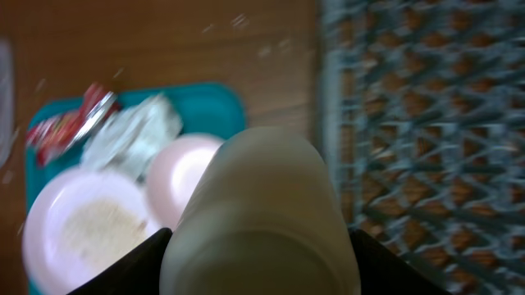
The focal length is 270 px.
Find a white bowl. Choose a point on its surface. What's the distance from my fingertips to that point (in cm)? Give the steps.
Where the fingertips would meet: at (259, 244), depth ≈ 9.5 cm
White bowl: at (179, 164), depth ≈ 33.7 cm
Forward = object depth − fingertip depth = 33.7 − 9.5 = 24.2 cm
Right of the fingertips ≈ -10.2 cm
Down from the fingertips ≈ -1.2 cm
Straight-line distance = √(forward² + right² + down²) = √(24.2² + (-10.2)² + (-1.2)²) = 26.3 cm
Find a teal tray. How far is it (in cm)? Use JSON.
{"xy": [208, 106], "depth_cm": 35.4}
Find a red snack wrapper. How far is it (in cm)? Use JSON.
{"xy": [55, 134], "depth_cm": 34.9}
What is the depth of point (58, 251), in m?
0.35
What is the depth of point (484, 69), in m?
0.32
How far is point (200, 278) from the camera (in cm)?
6.7
